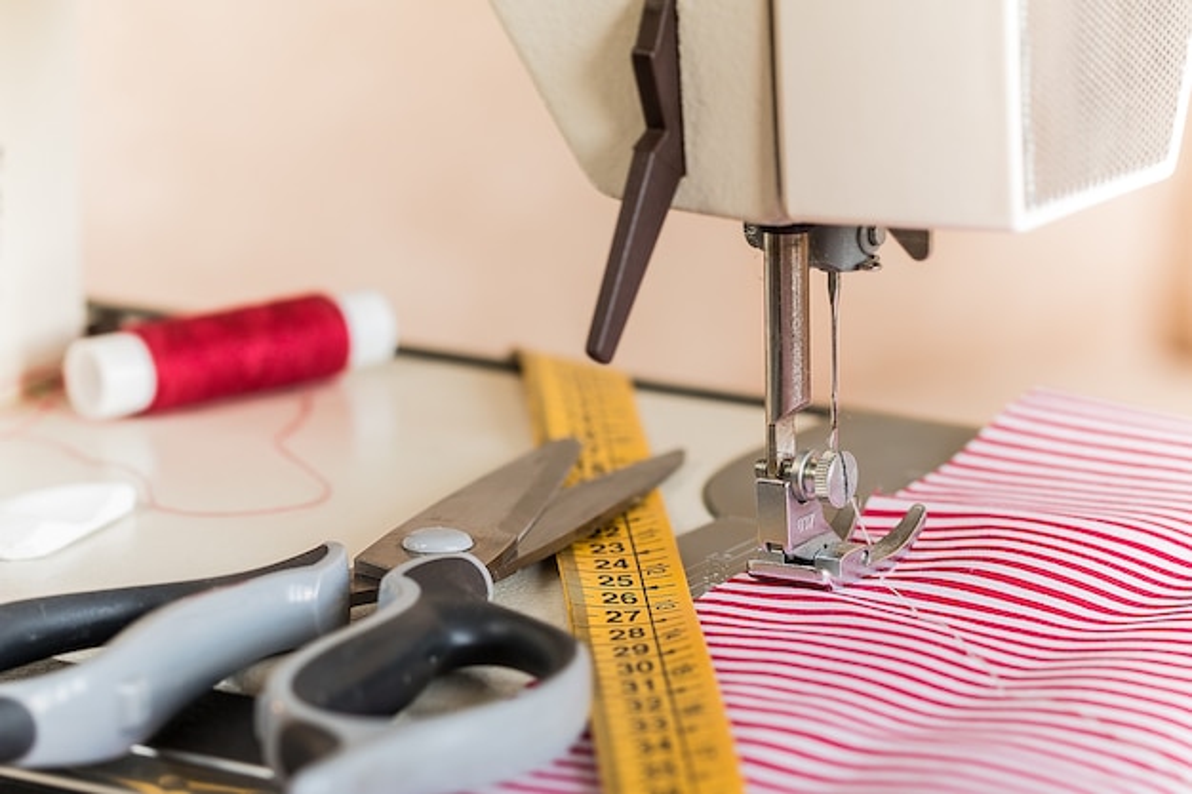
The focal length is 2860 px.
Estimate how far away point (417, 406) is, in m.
0.562
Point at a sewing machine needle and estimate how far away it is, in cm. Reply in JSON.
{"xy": [834, 360], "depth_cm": 43.6}
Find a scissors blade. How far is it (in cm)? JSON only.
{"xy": [482, 509], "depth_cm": 46.1}
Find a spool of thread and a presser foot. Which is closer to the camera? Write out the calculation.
Spool of thread: pixel (227, 353), depth ≈ 55.5 cm
Presser foot: pixel (833, 547), depth ≈ 45.0 cm
Comparison: 45.0 < 55.5
Closer to the camera: presser foot
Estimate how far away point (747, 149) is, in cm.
40.8
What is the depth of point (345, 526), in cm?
48.4
